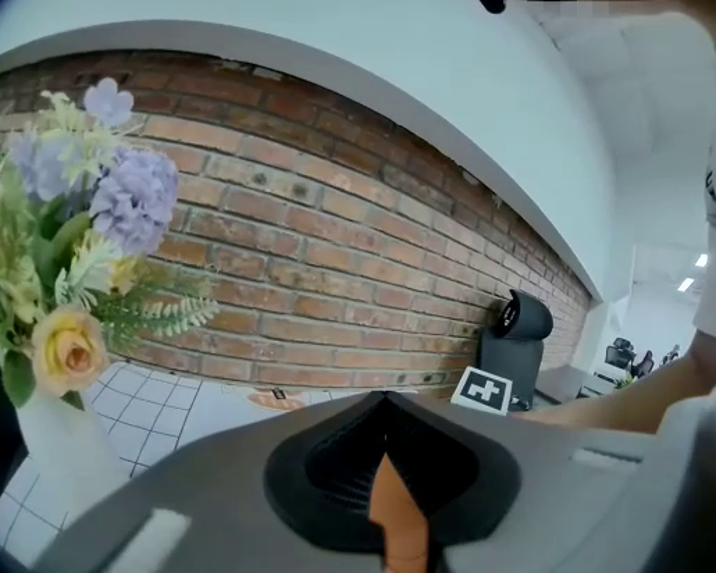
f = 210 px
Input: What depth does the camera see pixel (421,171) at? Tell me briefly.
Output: About 19.6 inches.
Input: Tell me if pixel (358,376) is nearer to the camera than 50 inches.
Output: yes
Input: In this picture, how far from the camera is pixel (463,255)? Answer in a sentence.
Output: It's about 23.4 inches away.
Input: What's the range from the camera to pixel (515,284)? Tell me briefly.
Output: Looks like 28.5 inches.
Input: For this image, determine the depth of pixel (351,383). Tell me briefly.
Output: Estimated at 21.0 inches.
